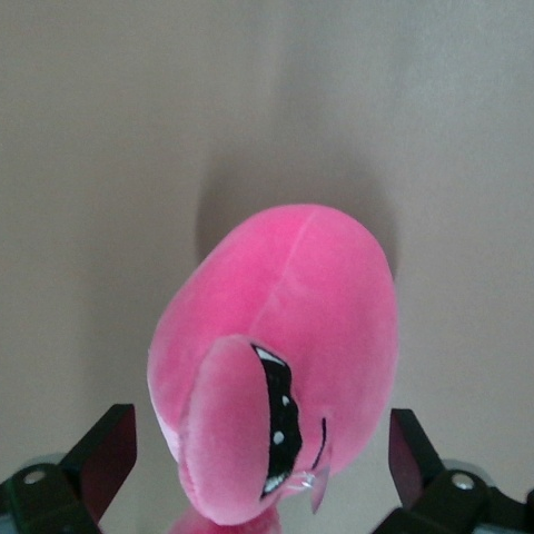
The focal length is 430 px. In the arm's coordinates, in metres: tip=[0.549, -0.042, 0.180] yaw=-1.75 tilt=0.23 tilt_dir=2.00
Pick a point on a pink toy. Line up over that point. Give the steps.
Pink toy: pixel (273, 353)
Where the gripper would land: (263, 434)
Gap right in the image ≈ 0.002 m
Gap up in the image ≈ 0.029 m
Image right, in the arm's axes = (cos(yaw), sin(yaw)) = (cos(-1.75), sin(-1.75)) = (-0.178, -0.984)
Image up, in the arm's axes = (-sin(yaw), cos(yaw)) = (0.984, -0.178)
Move = gap right × image right + gap up × image up = 0.002 × (-0.178, -0.984) + 0.029 × (0.984, -0.178) = (0.028, -0.007) m
Target = tip + move = (0.549, -0.042) + (0.028, -0.007) = (0.577, -0.049) m
Length of the move = √(0.028² + (-0.007)²) = 0.029 m
Lined up before the move (within 0.02 m)? 0.029 ≥ 0.02, so no
